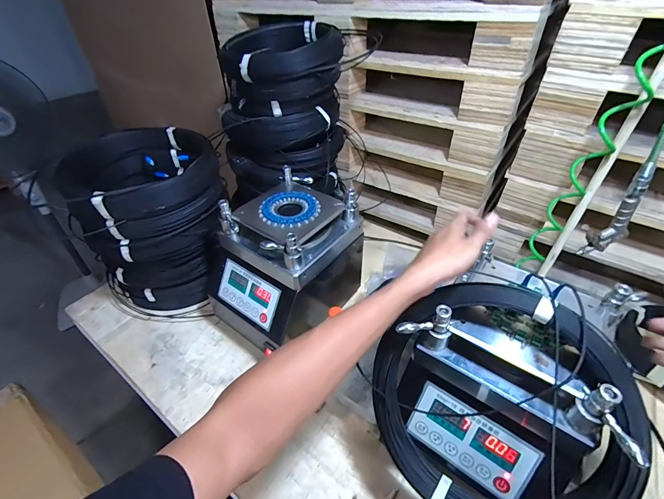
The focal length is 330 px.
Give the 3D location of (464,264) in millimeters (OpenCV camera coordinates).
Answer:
(157, 18, 387)

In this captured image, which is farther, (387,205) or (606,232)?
(387,205)

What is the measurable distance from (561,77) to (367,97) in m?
0.501

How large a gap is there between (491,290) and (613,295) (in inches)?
7.28

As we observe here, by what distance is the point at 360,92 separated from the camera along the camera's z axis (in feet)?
3.383

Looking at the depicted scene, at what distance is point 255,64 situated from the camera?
2.461ft

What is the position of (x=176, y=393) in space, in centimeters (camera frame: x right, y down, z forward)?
(-30.9, 28.5, 64.8)

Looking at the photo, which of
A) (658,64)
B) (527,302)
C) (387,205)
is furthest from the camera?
(387,205)

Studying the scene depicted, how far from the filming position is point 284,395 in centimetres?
31.5

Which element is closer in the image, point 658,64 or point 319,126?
point 658,64

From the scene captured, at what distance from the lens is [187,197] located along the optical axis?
0.655 metres

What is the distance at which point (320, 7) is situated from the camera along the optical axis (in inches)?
36.47

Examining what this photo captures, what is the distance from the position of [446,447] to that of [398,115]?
2.713ft

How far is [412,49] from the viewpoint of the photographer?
932 mm

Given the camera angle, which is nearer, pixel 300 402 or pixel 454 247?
pixel 300 402

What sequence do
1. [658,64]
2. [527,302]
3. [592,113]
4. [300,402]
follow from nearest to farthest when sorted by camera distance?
[300,402], [527,302], [658,64], [592,113]

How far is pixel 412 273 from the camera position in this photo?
376mm

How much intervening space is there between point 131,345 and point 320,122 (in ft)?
2.338

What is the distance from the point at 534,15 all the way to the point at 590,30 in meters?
0.105

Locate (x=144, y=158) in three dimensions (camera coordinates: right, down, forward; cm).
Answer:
(-46.9, -22.7, 81.7)

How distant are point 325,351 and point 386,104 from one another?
857mm

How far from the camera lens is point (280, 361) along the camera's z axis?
32.8 centimetres

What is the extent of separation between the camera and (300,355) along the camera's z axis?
1.088 feet
